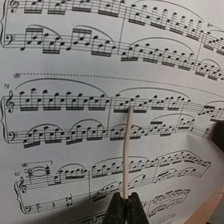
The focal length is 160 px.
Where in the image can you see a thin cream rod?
(127, 150)

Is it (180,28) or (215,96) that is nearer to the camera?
(180,28)

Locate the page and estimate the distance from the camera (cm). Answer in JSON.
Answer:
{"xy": [86, 93], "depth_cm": 6.9}

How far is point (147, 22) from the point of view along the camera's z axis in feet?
0.23

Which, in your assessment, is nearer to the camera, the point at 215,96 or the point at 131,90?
the point at 131,90

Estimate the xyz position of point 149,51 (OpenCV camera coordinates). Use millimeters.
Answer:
(19, -31, 76)

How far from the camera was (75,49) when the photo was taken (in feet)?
0.22

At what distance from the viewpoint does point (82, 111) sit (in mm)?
72

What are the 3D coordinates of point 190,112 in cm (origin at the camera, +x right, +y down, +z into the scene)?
(5.3, 0.0, 9.9)

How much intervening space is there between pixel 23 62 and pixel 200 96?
0.10m

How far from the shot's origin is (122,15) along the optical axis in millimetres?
66

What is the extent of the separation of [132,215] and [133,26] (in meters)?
0.09

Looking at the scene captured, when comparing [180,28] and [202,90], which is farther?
[202,90]

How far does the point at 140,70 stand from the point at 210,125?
0.07m

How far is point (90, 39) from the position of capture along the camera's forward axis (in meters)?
0.07

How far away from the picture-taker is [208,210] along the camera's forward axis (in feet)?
0.71

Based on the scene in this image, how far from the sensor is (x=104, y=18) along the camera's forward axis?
0.07 m

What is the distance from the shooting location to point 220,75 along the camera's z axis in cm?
9.1
